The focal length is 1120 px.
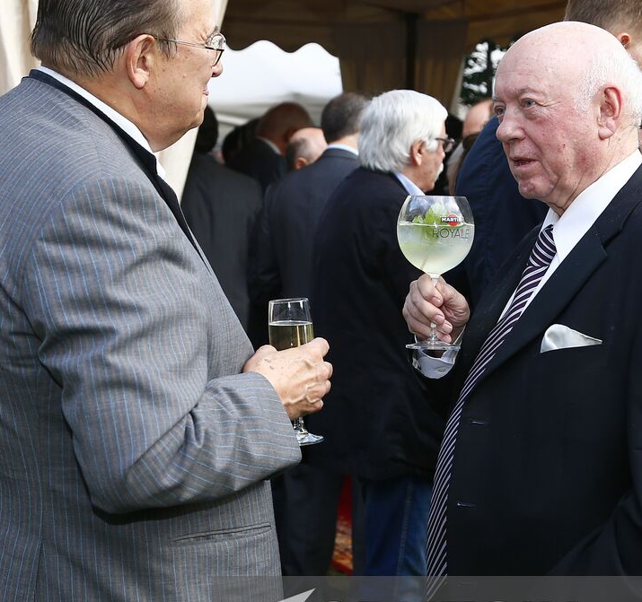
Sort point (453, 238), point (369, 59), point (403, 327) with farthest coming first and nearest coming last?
point (369, 59) → point (403, 327) → point (453, 238)

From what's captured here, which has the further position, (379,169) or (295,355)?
(379,169)

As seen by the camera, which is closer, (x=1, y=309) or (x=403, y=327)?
(x=1, y=309)

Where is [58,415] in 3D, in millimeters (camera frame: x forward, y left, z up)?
(1597, 375, -164)

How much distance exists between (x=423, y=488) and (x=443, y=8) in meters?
4.08

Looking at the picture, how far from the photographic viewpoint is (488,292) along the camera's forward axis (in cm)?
231

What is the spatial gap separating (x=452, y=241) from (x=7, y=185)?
107cm

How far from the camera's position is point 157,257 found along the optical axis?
1.57m

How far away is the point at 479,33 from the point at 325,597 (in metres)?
3.90

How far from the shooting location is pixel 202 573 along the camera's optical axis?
167 centimetres

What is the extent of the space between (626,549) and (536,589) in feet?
0.75

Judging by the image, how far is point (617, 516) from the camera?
1762mm

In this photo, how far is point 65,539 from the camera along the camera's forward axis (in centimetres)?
163

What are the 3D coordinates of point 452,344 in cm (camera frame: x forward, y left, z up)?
(238, -28, -9)

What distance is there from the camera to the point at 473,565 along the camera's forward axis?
2.00 meters

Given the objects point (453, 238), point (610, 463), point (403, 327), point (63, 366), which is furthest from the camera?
point (403, 327)

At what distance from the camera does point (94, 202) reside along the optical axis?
1.52 meters

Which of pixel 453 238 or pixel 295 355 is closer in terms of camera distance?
pixel 295 355

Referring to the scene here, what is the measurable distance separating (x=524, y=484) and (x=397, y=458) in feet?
5.77

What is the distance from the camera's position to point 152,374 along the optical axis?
1512 millimetres

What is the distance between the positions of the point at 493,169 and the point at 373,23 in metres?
4.48

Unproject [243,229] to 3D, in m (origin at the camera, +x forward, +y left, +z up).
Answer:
(5.73, 0.39, 0.37)

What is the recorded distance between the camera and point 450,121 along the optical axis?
6.48m
